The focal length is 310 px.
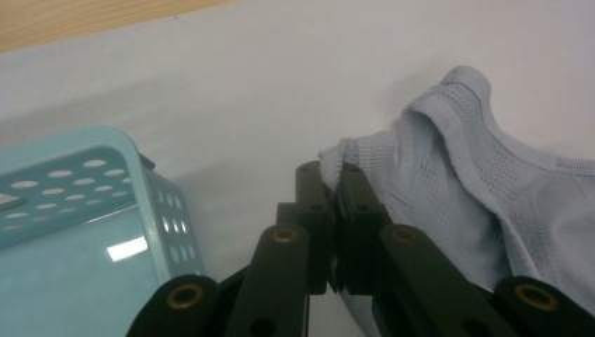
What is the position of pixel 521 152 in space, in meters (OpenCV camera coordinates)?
(0.149, -0.011, 0.201)

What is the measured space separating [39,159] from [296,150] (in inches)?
5.47

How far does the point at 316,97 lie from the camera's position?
0.223 meters

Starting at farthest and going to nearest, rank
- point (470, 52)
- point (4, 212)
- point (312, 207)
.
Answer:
point (470, 52) > point (4, 212) > point (312, 207)

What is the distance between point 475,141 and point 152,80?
8.88 inches

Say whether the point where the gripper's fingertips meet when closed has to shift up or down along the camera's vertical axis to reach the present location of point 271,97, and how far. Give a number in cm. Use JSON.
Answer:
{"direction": "up", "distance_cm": 5.9}

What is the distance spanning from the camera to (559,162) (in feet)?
0.664

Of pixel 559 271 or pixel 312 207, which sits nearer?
pixel 312 207

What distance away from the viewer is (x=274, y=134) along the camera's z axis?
215 mm

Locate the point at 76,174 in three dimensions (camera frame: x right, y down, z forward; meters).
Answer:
(-0.100, 0.003, 0.137)

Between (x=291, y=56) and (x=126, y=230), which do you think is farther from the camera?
(x=291, y=56)

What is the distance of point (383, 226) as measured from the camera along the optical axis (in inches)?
3.07

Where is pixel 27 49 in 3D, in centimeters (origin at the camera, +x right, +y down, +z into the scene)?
(-19.1, -8.4, 21.3)

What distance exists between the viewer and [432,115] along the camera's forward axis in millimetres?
187

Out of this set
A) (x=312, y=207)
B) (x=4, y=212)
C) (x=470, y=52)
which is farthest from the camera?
(x=470, y=52)

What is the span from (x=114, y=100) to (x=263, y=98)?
103mm

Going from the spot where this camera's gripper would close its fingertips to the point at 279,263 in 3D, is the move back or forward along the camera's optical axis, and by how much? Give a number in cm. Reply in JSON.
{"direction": "back", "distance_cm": 5.0}

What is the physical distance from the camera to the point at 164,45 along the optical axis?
22.2cm

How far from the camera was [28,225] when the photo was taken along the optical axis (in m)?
0.171

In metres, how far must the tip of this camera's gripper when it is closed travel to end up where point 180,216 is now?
0.099

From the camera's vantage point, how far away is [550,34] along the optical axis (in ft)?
0.814

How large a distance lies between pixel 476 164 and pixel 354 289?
0.162 metres

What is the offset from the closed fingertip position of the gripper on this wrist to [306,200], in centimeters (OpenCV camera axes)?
(-0.7, 0.1, -2.7)

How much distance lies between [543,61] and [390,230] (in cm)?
26.3

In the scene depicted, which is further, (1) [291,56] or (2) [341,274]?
(1) [291,56]

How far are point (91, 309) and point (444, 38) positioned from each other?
0.312 metres

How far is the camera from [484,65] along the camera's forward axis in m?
0.238
